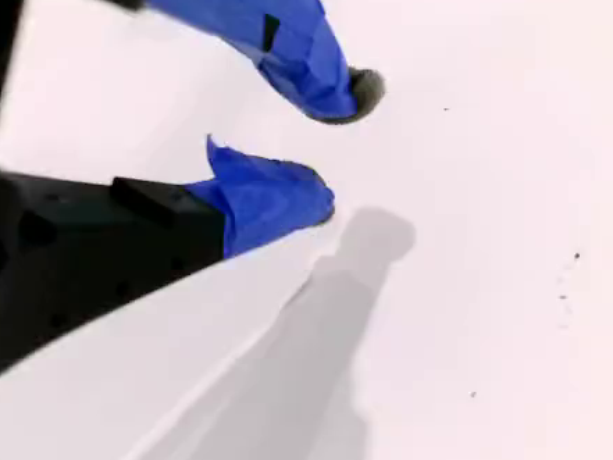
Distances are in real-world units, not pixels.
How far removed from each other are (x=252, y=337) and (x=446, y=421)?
0.185 ft

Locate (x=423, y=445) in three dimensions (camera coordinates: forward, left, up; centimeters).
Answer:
(11.1, -2.4, -4.5)

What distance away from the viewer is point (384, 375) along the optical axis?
123 mm

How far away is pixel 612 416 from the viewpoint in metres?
0.097

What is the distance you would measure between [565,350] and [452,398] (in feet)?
0.082

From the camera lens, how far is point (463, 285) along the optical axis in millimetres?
124

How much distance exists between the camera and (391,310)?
5.10 inches

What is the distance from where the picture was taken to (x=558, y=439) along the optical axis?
0.326ft

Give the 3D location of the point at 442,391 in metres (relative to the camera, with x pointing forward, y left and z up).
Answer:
(0.115, -0.029, -0.034)

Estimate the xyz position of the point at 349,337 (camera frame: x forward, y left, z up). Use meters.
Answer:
(0.132, -0.011, -0.026)

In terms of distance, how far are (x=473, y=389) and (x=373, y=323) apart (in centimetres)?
2.9

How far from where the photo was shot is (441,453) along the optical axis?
0.109 meters

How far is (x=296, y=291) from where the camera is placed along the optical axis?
0.477ft

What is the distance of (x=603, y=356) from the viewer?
10.2 centimetres

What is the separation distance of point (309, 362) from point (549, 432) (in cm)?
5.7

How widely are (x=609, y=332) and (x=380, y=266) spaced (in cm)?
5.4

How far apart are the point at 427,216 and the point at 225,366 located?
6.5 cm

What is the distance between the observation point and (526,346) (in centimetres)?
11.0
